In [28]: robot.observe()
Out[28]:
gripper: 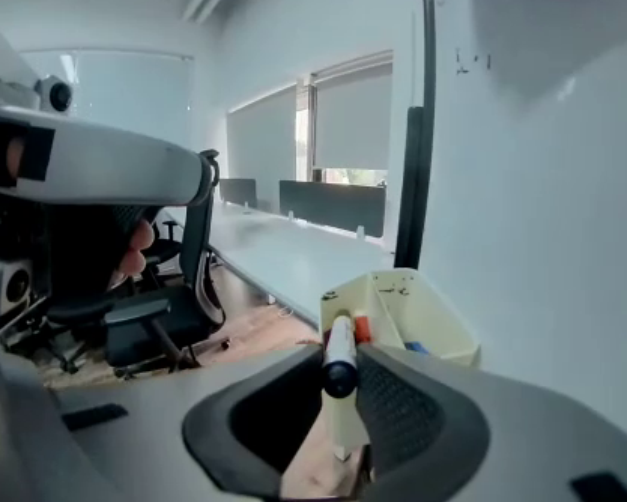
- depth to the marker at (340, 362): 10 cm
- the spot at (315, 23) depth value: 111 cm
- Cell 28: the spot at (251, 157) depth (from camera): 205 cm
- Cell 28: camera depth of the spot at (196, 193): 9 cm
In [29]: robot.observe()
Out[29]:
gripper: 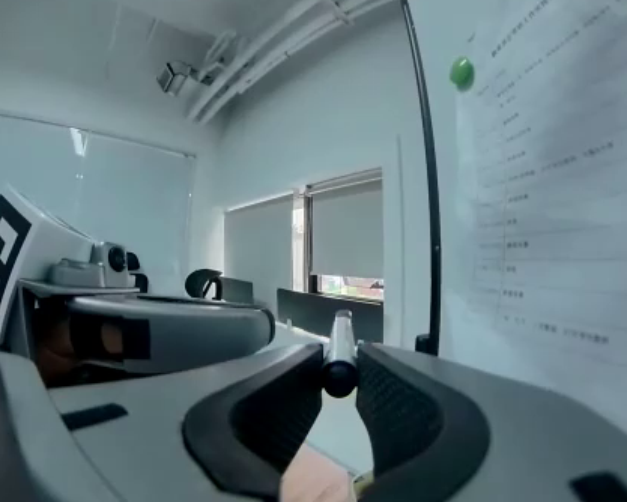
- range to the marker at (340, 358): 10 cm
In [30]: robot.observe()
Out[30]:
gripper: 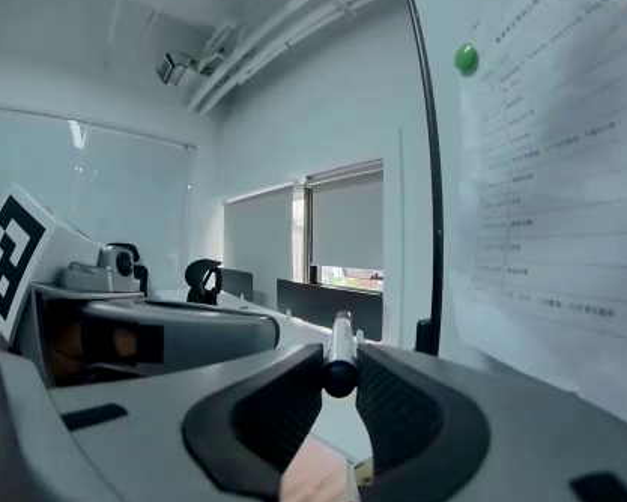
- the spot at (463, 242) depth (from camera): 17 cm
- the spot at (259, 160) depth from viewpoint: 197 cm
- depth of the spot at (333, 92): 137 cm
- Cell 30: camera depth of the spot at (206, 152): 246 cm
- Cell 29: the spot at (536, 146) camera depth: 10 cm
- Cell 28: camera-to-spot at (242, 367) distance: 8 cm
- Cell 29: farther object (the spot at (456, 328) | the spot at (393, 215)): The spot at (393, 215)
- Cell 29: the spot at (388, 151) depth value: 108 cm
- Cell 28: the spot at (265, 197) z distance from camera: 205 cm
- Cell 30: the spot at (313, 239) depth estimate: 171 cm
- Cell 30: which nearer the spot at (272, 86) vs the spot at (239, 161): The spot at (272, 86)
